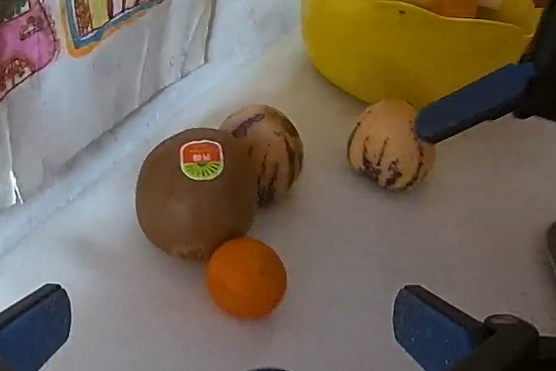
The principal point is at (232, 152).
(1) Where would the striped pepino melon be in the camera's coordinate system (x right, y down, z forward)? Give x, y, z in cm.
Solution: (1.8, -0.9, 25.2)
